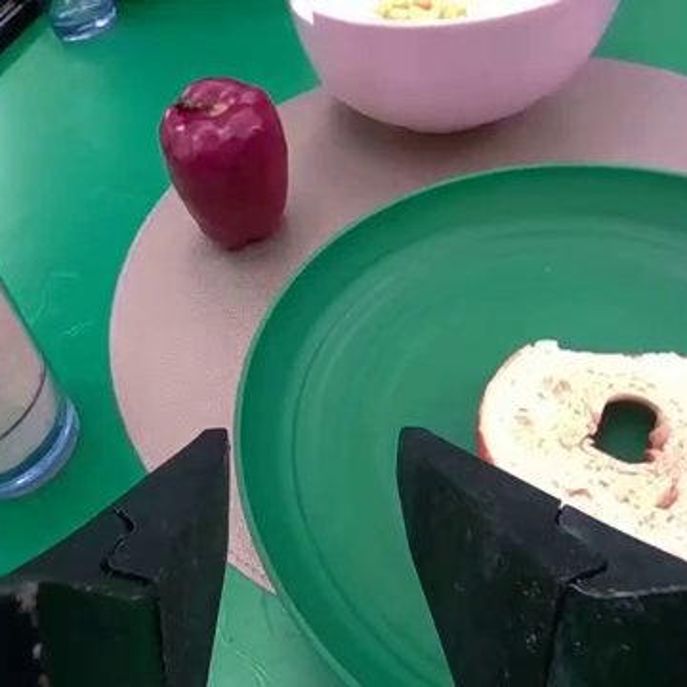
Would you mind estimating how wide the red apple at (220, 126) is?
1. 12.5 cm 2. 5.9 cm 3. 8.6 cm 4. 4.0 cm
2
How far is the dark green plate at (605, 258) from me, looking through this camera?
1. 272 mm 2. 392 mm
1
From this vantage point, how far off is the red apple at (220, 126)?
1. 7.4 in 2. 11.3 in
2
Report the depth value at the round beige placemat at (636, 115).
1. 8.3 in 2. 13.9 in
2
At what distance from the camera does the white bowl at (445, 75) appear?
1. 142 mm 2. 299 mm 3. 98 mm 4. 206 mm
2
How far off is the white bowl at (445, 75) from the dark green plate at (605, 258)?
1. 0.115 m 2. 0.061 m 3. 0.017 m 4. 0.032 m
1
